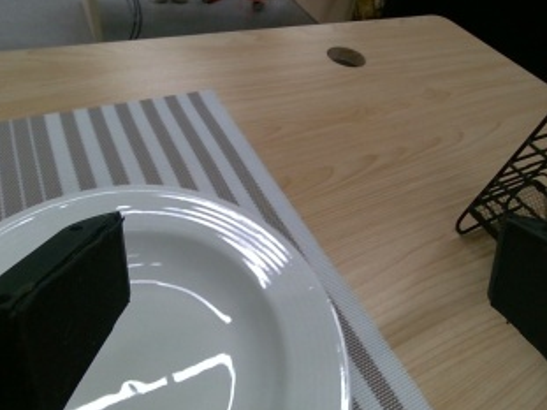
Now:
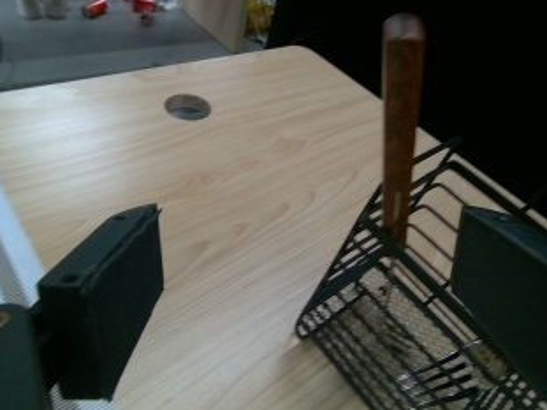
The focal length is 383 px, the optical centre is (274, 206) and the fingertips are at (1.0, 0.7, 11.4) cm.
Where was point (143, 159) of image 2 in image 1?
[316, 91]
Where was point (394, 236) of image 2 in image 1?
out of view
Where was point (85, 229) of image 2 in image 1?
[281, 133]
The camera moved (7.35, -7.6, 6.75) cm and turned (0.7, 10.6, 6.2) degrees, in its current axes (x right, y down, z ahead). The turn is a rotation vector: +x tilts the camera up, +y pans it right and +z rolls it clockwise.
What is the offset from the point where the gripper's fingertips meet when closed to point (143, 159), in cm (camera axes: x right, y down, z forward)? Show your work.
In image 1: (316, 91)
Lens distortion: small
With the camera's turn undone = (316, 91) rotated by (-0.7, -10.6, -6.2) degrees = (233, 96)
Disparity in x = 233 - 143 = 90 px
Pixels from centre = 233 - 274 = -41 px
Depth = (focal length * move right - pixels from centre * move ahead) / disparity = (383 * 7.35 - (-41) * 6.75) / 90 = (2815.05 - (-276.75)) / 90 = 3091.8 / 90 = 34.4 cm
Right of the camera = (x - centre x) * depth / focal length = (143 - 274) * 34.4 / 383 = -11.8 cm
Down from the camera = (y - centre y) * depth / focal length = (159 - 206) * 34.4 / 383 = -4.2 cm
Offset = (right, down, depth) - fingertips = (-11.8, -4.2, 34.4) - (1.0, 0.7, 11.4) = (-12.8, -4.9, 23.0) cm
Between the fingers? no
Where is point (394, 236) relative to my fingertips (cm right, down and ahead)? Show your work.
In image 1: out of view, so can't triangulate
Depth ≈ 15.1 cm
Right of the camera = (x - centre x) * depth / focal length = (394 - 274) * 15.1 / 383 = 4.7 cm
Down from the camera = (y - centre y) * depth / focal length = (236 - 206) * 15.1 / 383 = 1.2 cm
Offset = (right, down, depth) - fingertips = (4.7, 1.2, 15.1) - (1.0, 0.7, 11.4) = (3.7, 0.5, 3.7) cm
Between the fingers? no
